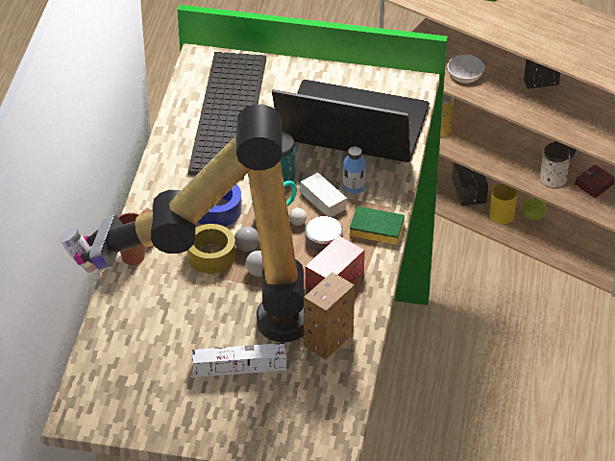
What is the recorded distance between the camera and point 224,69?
4.60 meters

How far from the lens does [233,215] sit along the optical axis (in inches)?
166.94

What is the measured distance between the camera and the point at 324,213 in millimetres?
4272

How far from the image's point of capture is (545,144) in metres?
5.32

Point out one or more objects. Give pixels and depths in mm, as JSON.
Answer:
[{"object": "bottle", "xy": [354, 171], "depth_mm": 4270}, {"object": "box", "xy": [336, 262], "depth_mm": 4071}]

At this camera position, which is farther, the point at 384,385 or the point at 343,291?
the point at 384,385

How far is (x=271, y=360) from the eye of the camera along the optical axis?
3.92 m

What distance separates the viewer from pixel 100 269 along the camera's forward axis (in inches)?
149.80

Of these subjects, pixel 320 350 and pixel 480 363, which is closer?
pixel 320 350

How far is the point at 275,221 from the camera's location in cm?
377.4

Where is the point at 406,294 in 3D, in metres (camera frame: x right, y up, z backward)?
(0.274, -0.176, -5.192)

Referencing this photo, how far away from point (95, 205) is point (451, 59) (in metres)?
1.20

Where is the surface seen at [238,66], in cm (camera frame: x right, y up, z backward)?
(-16.8, 40.0, -461.0)

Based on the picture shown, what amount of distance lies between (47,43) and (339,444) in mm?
1017

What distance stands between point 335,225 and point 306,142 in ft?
1.02

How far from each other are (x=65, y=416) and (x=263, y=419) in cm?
40.5

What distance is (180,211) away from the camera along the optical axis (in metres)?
3.72
